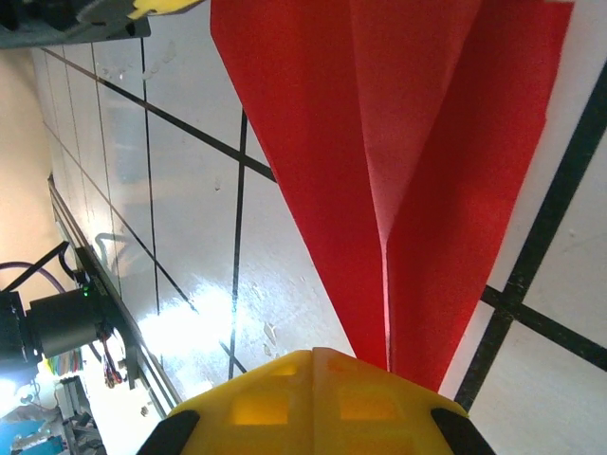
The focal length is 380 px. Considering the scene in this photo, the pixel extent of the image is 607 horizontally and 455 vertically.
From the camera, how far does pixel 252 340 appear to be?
0.537 feet

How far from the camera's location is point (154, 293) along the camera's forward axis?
0.266 metres

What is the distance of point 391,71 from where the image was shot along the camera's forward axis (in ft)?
0.251

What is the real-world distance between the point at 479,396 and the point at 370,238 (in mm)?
43

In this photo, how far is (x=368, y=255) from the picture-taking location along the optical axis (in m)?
0.095

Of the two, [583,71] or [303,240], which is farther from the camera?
[303,240]

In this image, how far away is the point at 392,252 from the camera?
0.286ft

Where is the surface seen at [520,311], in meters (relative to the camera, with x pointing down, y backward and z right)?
(0.016, -0.073, 0.043)

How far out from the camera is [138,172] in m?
0.236

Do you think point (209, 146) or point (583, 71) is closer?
point (583, 71)

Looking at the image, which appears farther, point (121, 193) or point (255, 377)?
point (121, 193)

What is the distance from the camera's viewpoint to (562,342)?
0.224 feet

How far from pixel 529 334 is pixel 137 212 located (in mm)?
244

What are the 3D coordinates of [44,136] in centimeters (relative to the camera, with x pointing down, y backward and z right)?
(-14.8, -57.3, -40.0)

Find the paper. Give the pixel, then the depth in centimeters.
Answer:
(416, 142), 7.6 centimeters

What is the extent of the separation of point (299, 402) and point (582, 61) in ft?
0.237

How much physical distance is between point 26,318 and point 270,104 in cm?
39.1

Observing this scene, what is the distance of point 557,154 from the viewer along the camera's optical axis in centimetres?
6.3
